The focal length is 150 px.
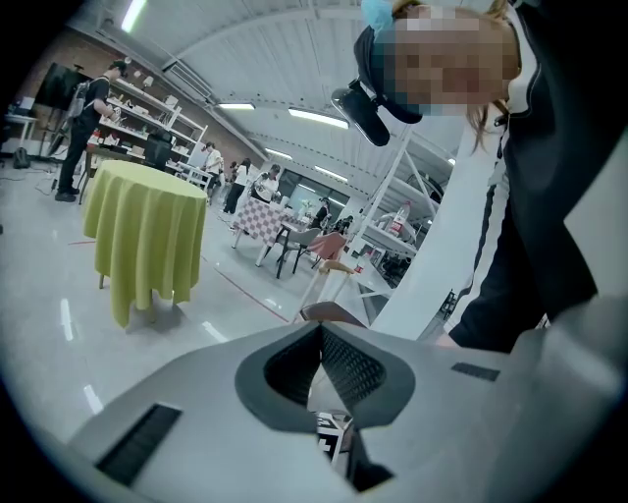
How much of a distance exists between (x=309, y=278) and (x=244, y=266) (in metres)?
1.055

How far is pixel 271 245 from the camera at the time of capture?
1710 millimetres

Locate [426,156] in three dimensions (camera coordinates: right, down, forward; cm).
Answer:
(97.6, -82.0, 101.4)

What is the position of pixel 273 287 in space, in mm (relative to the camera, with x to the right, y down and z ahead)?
(-490, 438, 1560)

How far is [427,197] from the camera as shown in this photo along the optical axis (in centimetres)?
93.7

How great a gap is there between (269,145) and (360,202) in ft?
12.289

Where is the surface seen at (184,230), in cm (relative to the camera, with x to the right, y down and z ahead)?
(-60.8, -8.0, 53.8)

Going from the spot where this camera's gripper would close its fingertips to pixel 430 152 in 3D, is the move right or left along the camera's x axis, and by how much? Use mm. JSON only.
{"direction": "right", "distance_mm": 952}

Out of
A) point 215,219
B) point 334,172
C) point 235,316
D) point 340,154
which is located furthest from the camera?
point 334,172

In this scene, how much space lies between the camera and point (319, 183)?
4.538 m

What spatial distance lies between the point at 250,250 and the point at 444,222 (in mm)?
2363

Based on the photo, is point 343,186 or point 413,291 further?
point 343,186

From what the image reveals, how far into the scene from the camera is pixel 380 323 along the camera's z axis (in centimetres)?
98.5

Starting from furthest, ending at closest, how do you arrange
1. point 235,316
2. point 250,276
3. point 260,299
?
point 250,276, point 260,299, point 235,316

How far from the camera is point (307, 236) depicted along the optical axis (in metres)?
1.827

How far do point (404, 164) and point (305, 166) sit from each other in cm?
390.2

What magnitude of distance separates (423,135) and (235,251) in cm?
332.6

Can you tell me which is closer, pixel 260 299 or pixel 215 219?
pixel 260 299

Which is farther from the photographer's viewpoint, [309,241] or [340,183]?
[340,183]

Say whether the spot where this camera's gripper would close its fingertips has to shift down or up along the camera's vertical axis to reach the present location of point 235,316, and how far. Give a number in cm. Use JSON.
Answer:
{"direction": "down", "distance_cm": 44.6}

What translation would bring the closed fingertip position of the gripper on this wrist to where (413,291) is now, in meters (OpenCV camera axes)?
(0.621, 0.231, 0.732)

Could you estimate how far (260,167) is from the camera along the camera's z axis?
5.300 meters

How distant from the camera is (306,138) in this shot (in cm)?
354.1

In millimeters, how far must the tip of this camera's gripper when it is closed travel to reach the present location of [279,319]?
1209

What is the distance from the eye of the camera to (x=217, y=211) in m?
3.251

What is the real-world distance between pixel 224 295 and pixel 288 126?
4.235m

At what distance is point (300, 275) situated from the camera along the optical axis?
224.1cm
